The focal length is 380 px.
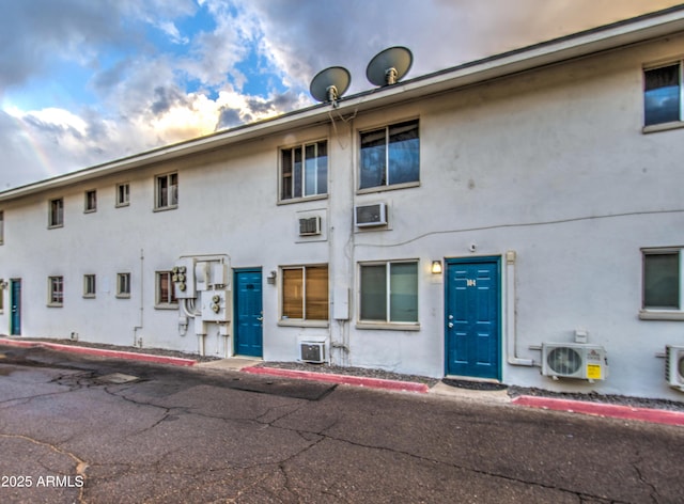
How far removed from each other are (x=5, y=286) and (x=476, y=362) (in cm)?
1840

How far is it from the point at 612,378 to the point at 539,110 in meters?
4.64

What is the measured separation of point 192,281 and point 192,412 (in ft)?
16.8

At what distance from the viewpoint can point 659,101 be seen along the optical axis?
598 cm

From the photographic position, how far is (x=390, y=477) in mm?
3697

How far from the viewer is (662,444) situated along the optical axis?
14.5 ft

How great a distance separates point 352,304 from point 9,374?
304 inches

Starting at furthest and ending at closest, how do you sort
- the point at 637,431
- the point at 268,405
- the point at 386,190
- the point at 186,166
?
the point at 186,166
the point at 386,190
the point at 268,405
the point at 637,431

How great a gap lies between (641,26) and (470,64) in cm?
238

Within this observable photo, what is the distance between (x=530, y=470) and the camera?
3854mm

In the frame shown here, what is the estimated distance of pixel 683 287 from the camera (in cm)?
568

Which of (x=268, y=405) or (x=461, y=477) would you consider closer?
(x=461, y=477)

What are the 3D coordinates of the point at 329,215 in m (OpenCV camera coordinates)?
(-0.28, -0.84, 8.56)

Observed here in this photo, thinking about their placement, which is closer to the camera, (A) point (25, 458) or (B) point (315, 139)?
(A) point (25, 458)

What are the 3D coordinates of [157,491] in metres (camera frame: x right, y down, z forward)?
(-1.68, 2.19, 3.44)

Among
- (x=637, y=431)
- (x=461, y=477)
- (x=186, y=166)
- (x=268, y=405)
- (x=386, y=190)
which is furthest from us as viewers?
(x=186, y=166)

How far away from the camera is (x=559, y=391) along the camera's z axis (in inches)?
248

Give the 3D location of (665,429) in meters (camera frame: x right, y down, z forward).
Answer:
(4.16, 2.29, 4.85)

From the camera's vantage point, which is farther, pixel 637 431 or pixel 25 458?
pixel 637 431

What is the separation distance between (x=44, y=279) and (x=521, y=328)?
1608cm

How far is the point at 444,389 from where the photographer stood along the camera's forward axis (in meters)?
6.61

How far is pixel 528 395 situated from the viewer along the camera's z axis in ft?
20.1

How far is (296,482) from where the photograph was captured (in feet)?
11.8
